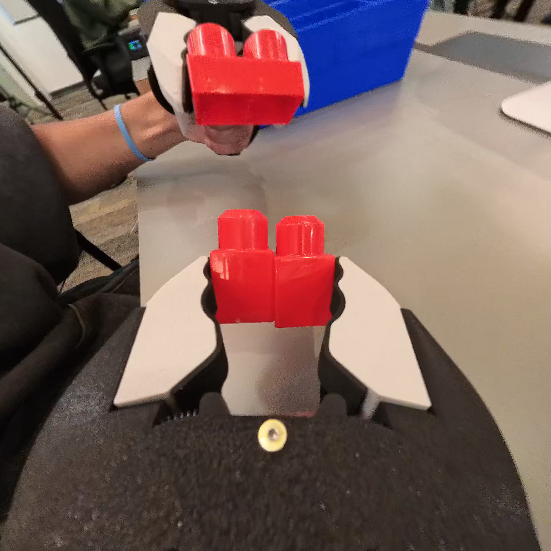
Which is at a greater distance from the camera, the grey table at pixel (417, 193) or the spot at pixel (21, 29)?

the spot at pixel (21, 29)

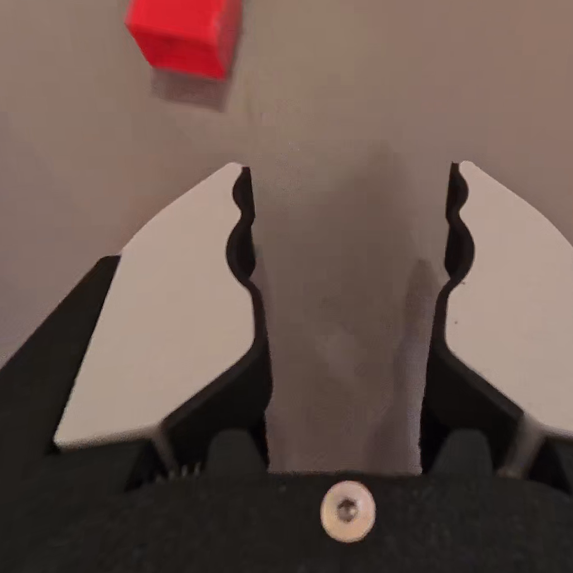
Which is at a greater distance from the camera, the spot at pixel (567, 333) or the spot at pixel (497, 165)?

the spot at pixel (497, 165)

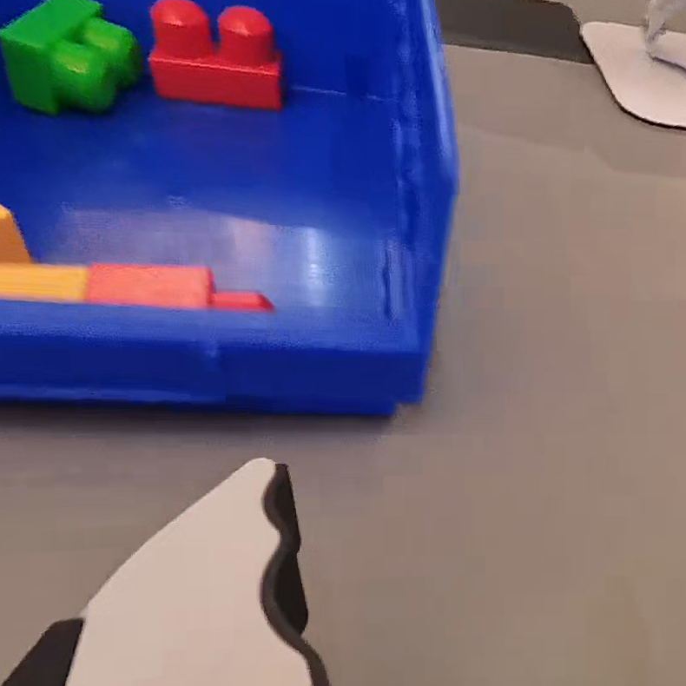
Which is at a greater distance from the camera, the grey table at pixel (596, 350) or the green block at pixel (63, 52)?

the green block

